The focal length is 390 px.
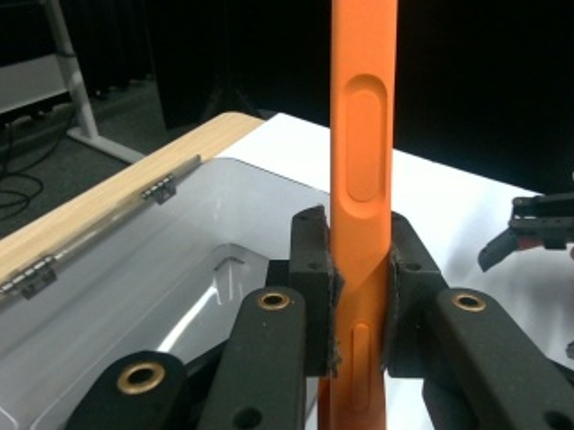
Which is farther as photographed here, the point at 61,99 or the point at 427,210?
the point at 61,99

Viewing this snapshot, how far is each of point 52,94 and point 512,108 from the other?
1.577 meters

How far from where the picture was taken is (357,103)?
0.078 meters

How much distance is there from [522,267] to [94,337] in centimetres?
40.3

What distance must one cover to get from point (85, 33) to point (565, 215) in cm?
202.5

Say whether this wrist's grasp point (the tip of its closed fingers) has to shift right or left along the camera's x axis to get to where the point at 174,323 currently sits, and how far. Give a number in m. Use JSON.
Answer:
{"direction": "left", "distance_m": 0.107}

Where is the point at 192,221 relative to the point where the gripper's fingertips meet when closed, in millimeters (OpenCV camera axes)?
(-100, -2, 238)

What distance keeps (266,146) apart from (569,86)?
48.6cm

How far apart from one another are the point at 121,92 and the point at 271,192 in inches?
77.18

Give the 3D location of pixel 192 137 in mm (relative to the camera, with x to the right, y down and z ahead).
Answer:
(-139, -116, 591)

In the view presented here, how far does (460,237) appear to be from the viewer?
1.374ft

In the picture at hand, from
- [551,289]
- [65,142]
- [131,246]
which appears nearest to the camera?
[131,246]

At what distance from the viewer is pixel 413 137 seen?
0.789m

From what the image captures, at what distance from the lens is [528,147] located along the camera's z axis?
653mm

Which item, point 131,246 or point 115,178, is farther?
point 115,178

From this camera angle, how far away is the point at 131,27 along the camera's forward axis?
195.7cm

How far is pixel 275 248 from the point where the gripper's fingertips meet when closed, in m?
0.263

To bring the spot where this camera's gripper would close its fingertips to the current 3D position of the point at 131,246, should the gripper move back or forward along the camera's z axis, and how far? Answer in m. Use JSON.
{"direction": "forward", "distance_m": 0.192}

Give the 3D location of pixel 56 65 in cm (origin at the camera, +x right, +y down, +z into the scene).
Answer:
(-85.2, -55.5, 149.2)

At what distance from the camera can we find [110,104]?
1.903 metres

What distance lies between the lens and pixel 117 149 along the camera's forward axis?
5.142 feet

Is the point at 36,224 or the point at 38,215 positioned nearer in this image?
the point at 36,224

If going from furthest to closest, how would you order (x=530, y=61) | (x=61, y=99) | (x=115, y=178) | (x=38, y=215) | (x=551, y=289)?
(x=61, y=99), (x=38, y=215), (x=530, y=61), (x=115, y=178), (x=551, y=289)

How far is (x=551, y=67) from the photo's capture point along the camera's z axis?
0.589 meters

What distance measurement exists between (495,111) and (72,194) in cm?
134.0

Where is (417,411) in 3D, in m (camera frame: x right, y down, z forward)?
(0.094, 0.142, 0.275)

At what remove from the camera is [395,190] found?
18.93 inches
